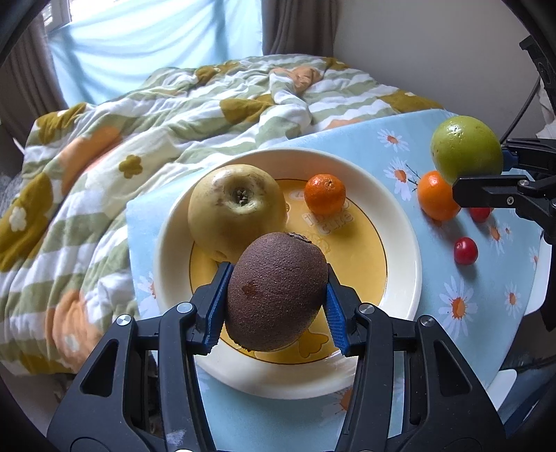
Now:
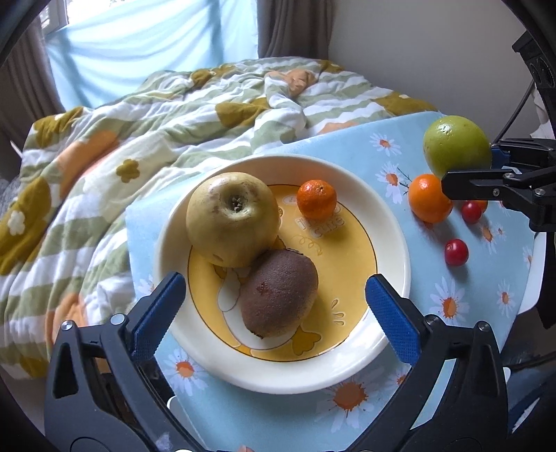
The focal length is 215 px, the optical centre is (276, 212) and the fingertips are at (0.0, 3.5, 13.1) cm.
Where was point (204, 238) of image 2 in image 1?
[207, 233]
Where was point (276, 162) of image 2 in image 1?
[282, 156]
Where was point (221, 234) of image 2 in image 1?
[225, 228]
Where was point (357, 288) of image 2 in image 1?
[366, 287]
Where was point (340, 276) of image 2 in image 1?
[348, 275]
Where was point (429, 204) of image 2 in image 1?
[439, 201]
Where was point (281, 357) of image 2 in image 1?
[286, 359]
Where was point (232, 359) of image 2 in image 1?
[235, 361]
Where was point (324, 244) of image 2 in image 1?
[332, 241]
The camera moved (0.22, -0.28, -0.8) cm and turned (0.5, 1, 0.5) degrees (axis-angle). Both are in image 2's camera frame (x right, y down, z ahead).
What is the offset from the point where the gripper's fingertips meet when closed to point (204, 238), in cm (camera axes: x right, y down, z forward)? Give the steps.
Same point in image 1: (207, 233)
Lens distortion: small
Corrected for the turn = (207, 233) rotated by (-0.5, -1, -0.5) degrees = (203, 236)
Parallax in y = 236 - 238 = -2 px, too small to triangulate
Depth ~ 13.3 cm
Right of the camera ~ -4.7 cm
Down from the camera ~ 1.7 cm
From the fingertips = (right, down, depth) - fingertips = (-4.7, 1.7, 13.3) - (0.0, 3.5, 13.1) = (-4.7, -1.8, 0.2) cm
Is that point where the fingertips would close? maybe
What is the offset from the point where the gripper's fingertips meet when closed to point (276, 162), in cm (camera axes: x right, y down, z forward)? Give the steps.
Same point in image 1: (282, 156)
Lens distortion: small
Corrected for the turn = (282, 156) rotated by (-0.5, -1, -0.5) degrees = (278, 158)
Parallax in y = 158 - 162 = -4 px, too small to triangulate
Depth ~ 20.4 cm
Right of the camera ~ 0.0 cm
Down from the camera ~ -4.9 cm
From the fingertips = (right, down, depth) - fingertips = (0.0, -4.9, 20.4) - (0.0, 3.5, 13.1) = (0.0, -8.4, 7.3) cm
Is that point where the fingertips would close? no
